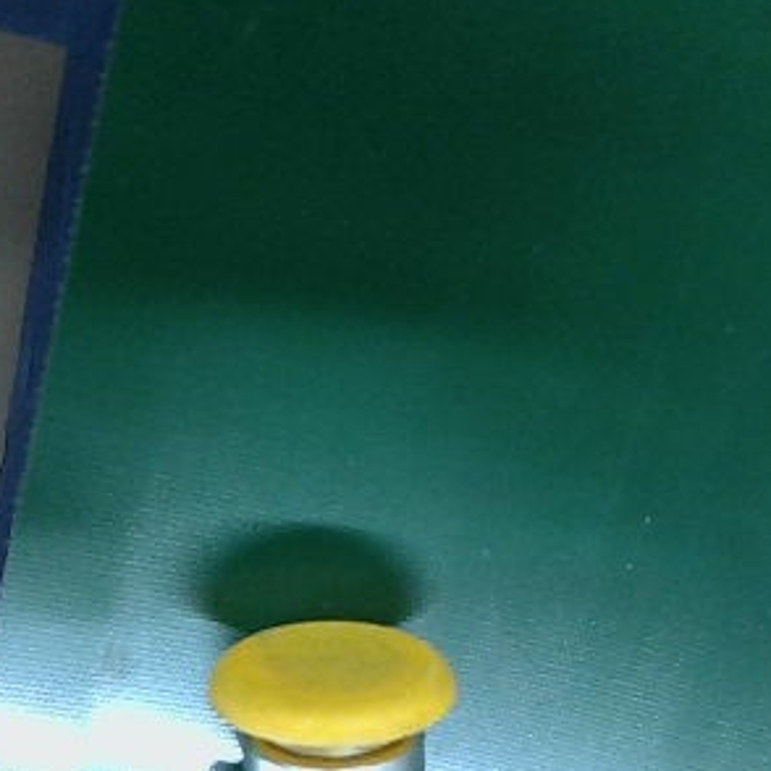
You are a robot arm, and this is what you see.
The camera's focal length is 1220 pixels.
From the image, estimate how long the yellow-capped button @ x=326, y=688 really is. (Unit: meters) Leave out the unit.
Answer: 0.038
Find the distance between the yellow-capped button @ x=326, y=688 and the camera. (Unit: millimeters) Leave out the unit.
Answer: 186
